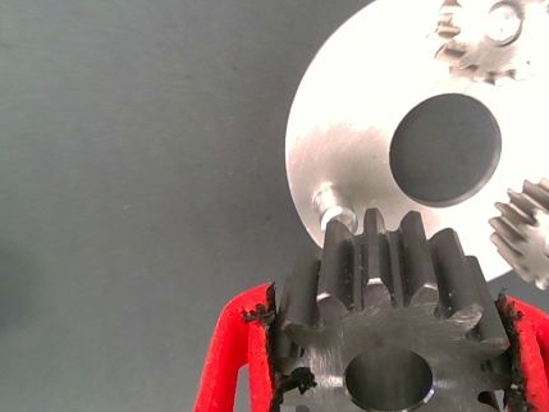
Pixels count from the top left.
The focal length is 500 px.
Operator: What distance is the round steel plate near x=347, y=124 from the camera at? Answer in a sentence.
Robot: The distance from the camera to the round steel plate near x=347, y=124 is 215 mm.
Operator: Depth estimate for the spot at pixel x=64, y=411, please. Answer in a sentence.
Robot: From the lens, the spot at pixel x=64, y=411 is about 275 mm away.
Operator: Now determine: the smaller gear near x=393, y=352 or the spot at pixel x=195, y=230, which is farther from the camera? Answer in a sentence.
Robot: Of the smaller gear near x=393, y=352 and the spot at pixel x=195, y=230, the more distant from the viewpoint is the spot at pixel x=195, y=230.
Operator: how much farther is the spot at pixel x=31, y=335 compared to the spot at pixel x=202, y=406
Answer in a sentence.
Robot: The depth of the spot at pixel x=31, y=335 minus the depth of the spot at pixel x=202, y=406 comes out to 185 mm.
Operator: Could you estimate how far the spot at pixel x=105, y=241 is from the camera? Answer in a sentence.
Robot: The z-distance from the camera to the spot at pixel x=105, y=241 is 240 mm.
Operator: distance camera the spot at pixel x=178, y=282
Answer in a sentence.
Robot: Measured from the camera, the spot at pixel x=178, y=282 is 247 mm away.
